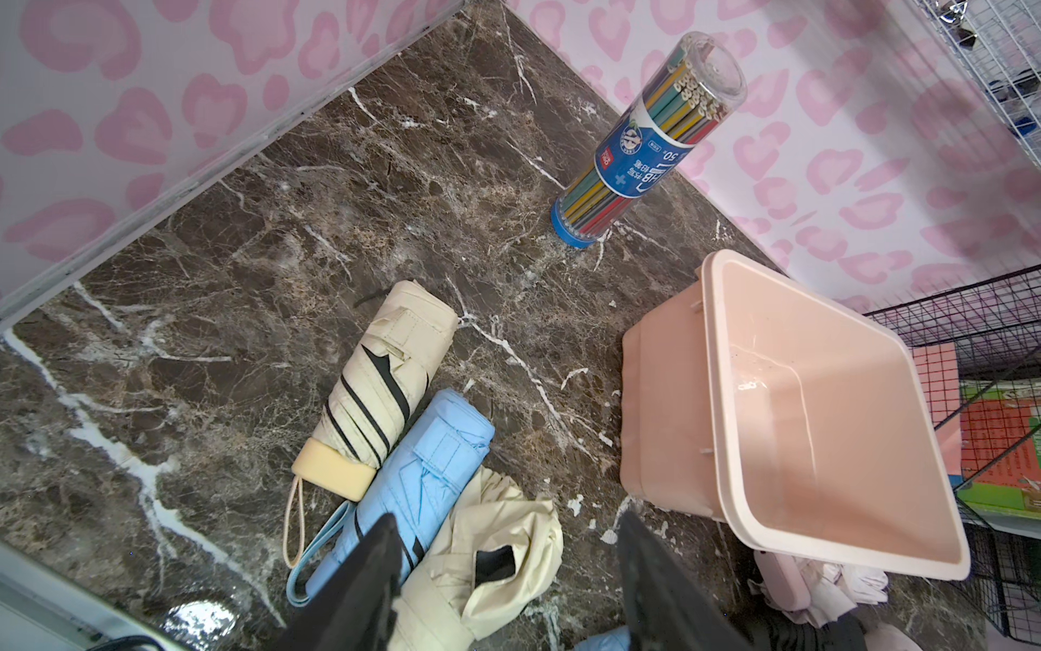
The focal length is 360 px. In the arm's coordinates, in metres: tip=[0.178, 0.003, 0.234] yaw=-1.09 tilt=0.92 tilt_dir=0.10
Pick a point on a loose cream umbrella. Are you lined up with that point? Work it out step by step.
Loose cream umbrella: pixel (484, 553)
Spot straight below the gripper: (389, 495)
Gap right in the picture ≈ 0.058 m
Gap up in the picture ≈ -0.033 m
Picture right, in the arm's axes = (cos(yaw), sin(yaw)) = (cos(-1.09), sin(-1.09)) = (0.462, -0.887)
Picture up, in the arm's axes = (-sin(yaw), cos(yaw)) = (0.887, 0.462)
Move = gap right × picture right + gap up × picture up = 0.058 × (0.462, -0.887) + (-0.033) × (0.887, 0.462) = (-0.002, -0.067) m
New position = tip + move = (0.178, 0.003) + (-0.002, -0.067) = (0.176, -0.064) m
Distance to move = √((-0.002)² + (-0.067)²) = 0.067 m
Lined up (within 0.02 m)? 0.067 ≥ 0.02, so no
